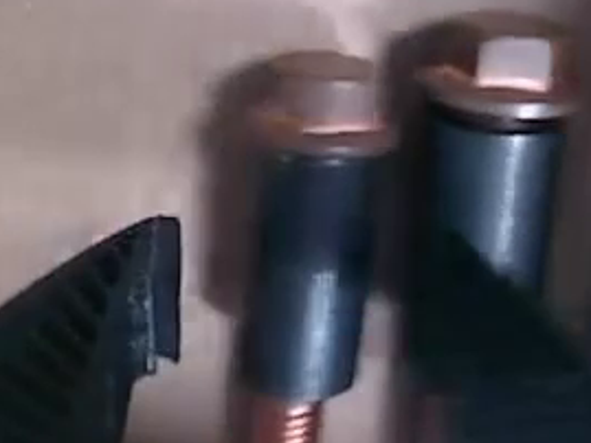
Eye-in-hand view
<question>Checking: how far is pixel (541, 281) from my camera right now? In mm, please. Leave out the unit.</question>
<answer>138</answer>
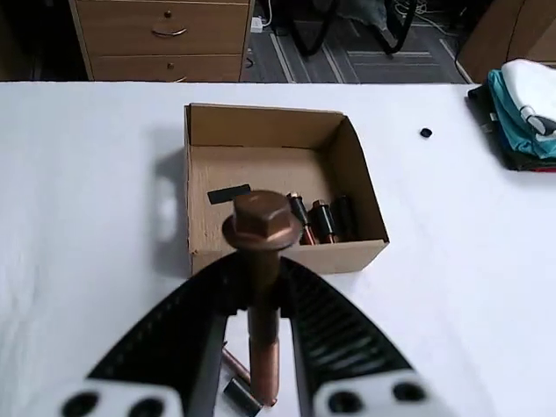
<question>Checking: how far is the copper bolt at (262, 231) from my camera right now? In mm, please. Leave out the unit.</question>
<answer>111</answer>
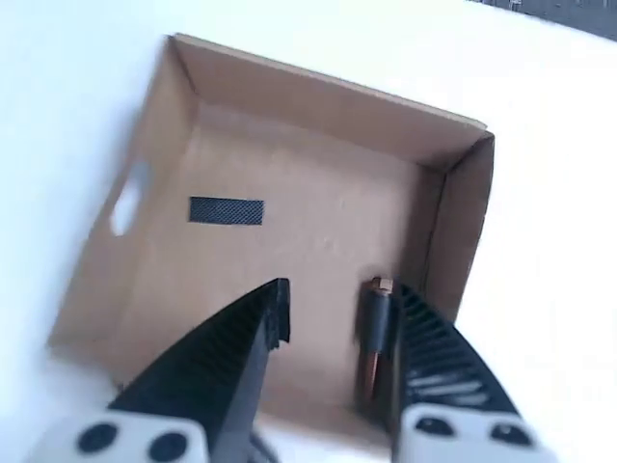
<question>Checking: how far is the sleeve at (375, 323) from my camera right now? In mm, please. Leave out the unit.</question>
<answer>268</answer>
